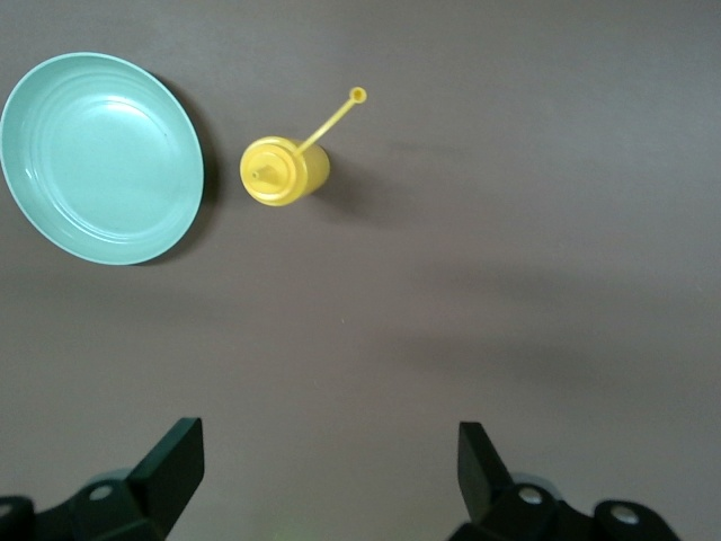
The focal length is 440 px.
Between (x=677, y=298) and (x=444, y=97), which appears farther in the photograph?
(x=677, y=298)

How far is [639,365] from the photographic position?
19.02 inches

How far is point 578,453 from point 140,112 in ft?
2.00

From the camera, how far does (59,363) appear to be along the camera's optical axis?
1.663 feet

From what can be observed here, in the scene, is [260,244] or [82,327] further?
[82,327]

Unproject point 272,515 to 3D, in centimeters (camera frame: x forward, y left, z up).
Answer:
(55.4, 11.7, -31.1)

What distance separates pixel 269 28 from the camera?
40.6cm

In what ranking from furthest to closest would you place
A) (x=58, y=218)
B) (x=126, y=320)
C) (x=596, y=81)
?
1. (x=126, y=320)
2. (x=58, y=218)
3. (x=596, y=81)

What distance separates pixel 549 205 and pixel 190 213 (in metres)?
0.36

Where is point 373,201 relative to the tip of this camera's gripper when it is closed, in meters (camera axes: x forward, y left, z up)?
(0.281, -0.021, 0.132)

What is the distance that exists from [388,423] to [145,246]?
0.33 m

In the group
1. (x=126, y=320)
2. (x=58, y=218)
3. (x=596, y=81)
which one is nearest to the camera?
(x=596, y=81)

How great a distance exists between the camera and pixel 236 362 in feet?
1.64

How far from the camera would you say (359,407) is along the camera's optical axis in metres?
0.51

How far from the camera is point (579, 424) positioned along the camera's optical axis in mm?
505

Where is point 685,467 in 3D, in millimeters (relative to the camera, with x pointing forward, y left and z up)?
(515, -384, -232)

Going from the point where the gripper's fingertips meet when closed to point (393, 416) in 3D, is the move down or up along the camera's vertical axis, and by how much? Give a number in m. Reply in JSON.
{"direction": "down", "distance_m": 0.109}

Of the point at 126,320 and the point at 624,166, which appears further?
the point at 126,320

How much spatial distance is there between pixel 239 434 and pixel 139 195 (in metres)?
0.30

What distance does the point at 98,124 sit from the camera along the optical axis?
43.0 centimetres

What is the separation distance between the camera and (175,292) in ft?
1.57

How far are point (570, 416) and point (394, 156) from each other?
0.36 m

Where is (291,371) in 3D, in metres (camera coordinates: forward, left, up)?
(0.499, 0.083, -0.113)

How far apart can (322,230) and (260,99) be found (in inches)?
5.55

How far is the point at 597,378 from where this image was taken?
0.49 m

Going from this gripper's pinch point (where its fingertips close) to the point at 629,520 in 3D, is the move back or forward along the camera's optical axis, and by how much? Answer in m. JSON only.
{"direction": "back", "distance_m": 0.072}

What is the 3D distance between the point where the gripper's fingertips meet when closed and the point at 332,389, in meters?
0.35
